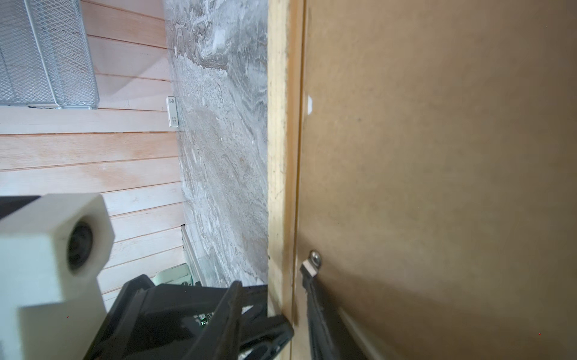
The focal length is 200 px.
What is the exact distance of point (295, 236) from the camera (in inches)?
3.90

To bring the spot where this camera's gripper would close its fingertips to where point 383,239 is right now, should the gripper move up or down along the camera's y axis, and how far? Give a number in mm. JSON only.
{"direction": "up", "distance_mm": 32}

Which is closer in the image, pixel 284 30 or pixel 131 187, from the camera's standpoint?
pixel 284 30

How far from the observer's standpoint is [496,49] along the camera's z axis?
4.0 cm

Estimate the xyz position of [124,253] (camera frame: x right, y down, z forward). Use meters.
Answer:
(-0.428, 0.207, 0.576)

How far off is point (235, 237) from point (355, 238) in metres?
0.165

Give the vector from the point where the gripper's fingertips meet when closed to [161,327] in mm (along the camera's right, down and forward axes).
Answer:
(-63, 30, 21)

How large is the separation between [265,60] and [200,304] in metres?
0.141

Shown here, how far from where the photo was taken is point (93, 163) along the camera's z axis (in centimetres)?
47.8

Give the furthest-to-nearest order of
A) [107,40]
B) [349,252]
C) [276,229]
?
[107,40], [276,229], [349,252]

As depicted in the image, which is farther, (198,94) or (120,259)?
(120,259)

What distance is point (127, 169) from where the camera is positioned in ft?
1.704

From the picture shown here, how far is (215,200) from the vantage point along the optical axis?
0.266 m

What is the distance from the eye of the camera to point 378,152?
0.199 feet

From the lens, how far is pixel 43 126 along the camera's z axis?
41.7 cm

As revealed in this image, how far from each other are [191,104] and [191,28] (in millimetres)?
92

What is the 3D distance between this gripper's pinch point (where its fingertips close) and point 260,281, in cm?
8.9

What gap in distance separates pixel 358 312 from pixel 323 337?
0.058 ft

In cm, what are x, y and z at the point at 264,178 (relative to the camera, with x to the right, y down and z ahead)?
(-0.8, 0.1, 14.6)

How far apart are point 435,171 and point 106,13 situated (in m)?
0.617

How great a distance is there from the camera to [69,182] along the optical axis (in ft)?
1.530

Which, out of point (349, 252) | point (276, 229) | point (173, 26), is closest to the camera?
point (349, 252)

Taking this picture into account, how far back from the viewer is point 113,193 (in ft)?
1.701

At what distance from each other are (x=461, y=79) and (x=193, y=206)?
0.425 meters

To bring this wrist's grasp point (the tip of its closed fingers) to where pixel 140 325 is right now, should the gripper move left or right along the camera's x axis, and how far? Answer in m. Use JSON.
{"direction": "left", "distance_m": 0.072}

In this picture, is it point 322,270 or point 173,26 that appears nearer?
point 322,270

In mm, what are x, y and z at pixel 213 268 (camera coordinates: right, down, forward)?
(-99, 140, 329)
